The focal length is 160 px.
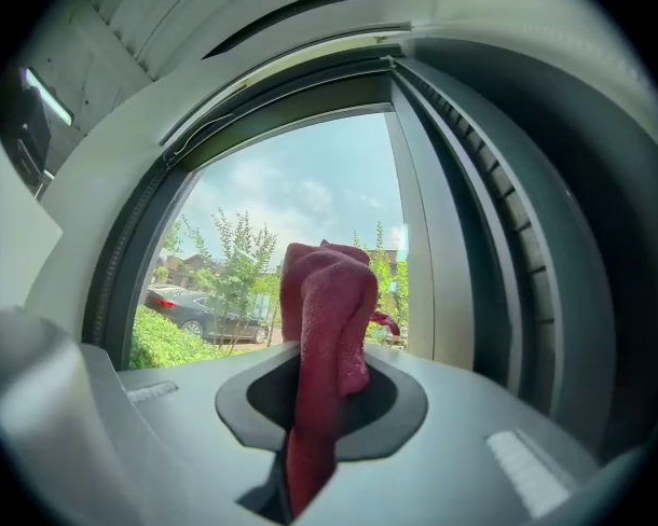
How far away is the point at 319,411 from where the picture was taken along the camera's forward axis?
69mm

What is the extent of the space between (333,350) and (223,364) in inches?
2.15

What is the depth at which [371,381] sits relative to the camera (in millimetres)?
70

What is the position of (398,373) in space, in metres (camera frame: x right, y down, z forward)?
(0.032, 0.051, 0.063)

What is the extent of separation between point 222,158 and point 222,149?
0.047 metres

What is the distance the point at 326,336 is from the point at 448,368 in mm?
64

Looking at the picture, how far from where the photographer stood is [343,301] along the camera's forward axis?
0.282 ft

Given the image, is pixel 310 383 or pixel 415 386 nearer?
pixel 415 386

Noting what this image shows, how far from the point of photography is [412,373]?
61mm

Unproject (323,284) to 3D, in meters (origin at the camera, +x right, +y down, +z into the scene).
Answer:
(-0.003, 0.012, 0.090)

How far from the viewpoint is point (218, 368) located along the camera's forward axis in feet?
0.191

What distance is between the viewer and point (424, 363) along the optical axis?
2.61 inches

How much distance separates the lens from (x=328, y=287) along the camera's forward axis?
0.088m

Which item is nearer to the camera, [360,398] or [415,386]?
[415,386]

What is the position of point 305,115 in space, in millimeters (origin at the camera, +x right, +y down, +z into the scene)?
(-52, -325, 285)

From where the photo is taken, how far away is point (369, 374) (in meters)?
0.072

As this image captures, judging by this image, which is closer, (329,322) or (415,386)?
(415,386)

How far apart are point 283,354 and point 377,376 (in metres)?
0.050

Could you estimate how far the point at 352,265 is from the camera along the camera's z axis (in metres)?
0.095

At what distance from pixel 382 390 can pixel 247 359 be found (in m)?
0.067

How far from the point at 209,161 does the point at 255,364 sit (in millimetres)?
610
